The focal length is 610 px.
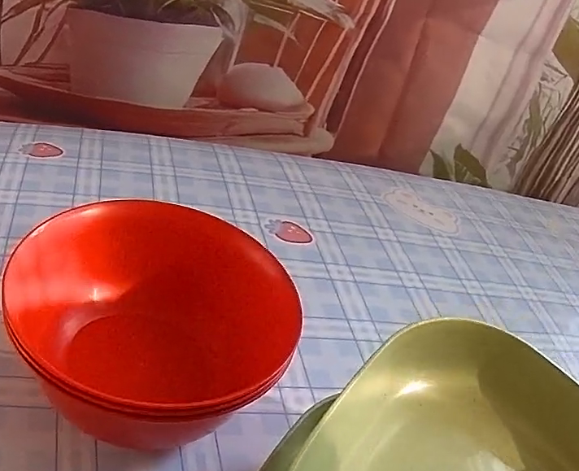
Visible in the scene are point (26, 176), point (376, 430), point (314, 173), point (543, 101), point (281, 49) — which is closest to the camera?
point (376, 430)

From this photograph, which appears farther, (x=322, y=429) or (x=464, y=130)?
(x=464, y=130)

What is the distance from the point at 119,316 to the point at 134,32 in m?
0.330

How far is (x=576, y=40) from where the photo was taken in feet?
2.053

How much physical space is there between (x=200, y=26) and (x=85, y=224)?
1.086ft

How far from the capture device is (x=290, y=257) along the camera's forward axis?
1.245 ft

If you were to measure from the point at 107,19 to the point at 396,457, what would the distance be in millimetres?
453

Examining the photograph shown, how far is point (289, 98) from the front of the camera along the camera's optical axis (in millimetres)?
610

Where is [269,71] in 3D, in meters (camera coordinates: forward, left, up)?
(0.583, 0.019, 0.162)

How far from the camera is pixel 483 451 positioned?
0.207 m

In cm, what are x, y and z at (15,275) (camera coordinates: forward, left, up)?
(21.9, 10.6, -1.2)

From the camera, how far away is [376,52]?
60.2cm

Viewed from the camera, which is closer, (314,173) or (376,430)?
(376,430)

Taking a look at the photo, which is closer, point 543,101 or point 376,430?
point 376,430

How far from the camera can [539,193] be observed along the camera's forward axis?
0.759 m

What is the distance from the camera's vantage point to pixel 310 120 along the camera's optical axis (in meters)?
0.635

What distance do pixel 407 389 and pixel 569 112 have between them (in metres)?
0.597

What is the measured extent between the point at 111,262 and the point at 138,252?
1.4 cm

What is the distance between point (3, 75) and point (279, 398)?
0.415 metres

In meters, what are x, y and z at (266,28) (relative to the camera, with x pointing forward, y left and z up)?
(0.553, 0.021, 0.198)

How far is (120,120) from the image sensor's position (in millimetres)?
560

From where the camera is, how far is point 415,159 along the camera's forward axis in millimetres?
697

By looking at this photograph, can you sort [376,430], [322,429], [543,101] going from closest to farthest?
1. [322,429]
2. [376,430]
3. [543,101]
